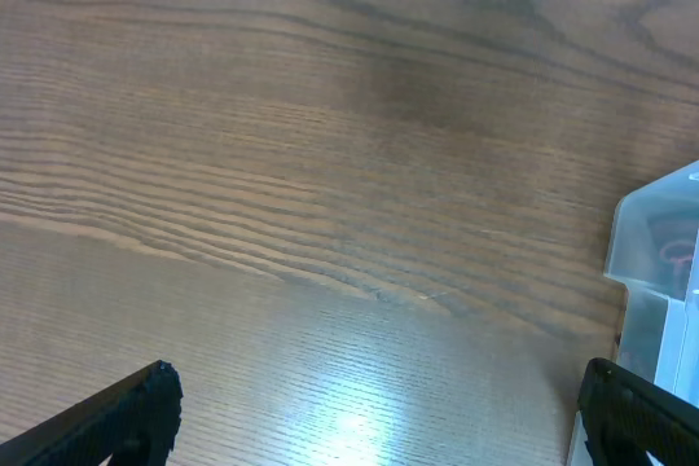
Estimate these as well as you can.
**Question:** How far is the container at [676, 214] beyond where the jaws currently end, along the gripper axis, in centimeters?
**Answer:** Approx. 14.2 centimeters

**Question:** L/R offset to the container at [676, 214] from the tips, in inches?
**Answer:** 6.7 inches to the right

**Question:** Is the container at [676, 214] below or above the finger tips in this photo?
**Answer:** Above

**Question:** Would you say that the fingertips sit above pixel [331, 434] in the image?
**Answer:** Yes

